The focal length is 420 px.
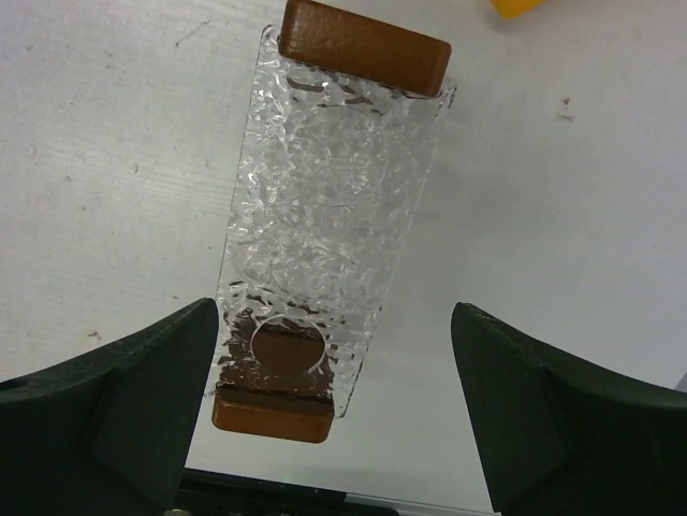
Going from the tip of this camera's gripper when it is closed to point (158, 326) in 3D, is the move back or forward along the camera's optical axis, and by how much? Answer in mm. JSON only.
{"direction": "back", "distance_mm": 36}

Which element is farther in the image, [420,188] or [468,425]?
[468,425]

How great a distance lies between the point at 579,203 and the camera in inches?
9.99

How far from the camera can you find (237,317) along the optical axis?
7.61 inches

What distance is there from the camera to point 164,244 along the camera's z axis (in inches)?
9.76

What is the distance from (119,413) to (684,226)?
32.2 centimetres

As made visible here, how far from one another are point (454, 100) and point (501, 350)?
0.164m

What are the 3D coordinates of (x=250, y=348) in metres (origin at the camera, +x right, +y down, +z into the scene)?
(-0.043, 0.044, 0.200)

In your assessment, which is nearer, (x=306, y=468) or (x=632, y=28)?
(x=632, y=28)

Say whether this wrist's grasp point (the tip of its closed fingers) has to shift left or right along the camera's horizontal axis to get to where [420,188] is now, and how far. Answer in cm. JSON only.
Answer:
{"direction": "right", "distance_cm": 3.6}

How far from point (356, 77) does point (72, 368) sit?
122 mm

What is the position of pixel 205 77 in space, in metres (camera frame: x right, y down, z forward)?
(-0.069, -0.091, 0.213)

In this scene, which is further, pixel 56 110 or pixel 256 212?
pixel 56 110

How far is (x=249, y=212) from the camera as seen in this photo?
0.569ft

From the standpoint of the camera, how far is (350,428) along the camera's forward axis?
0.315 meters

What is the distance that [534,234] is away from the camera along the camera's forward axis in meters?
0.260

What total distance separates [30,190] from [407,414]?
0.281 m

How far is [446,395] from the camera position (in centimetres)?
30.8

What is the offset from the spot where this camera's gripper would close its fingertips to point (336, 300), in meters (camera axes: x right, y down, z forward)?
(0.001, 0.001, 0.044)

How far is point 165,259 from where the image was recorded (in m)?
0.252

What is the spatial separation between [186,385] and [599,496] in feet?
0.326

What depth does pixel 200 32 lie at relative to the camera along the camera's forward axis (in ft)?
0.673

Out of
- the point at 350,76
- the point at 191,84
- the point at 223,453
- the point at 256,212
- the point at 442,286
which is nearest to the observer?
the point at 350,76

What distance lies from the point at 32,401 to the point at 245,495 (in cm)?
31.7

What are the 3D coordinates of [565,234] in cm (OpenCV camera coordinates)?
(13.9, -1.3, 26.1)

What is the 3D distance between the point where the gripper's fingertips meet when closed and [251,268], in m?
0.052

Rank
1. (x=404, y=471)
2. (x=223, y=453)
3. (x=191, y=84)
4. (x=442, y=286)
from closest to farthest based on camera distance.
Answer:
(x=191, y=84), (x=442, y=286), (x=223, y=453), (x=404, y=471)
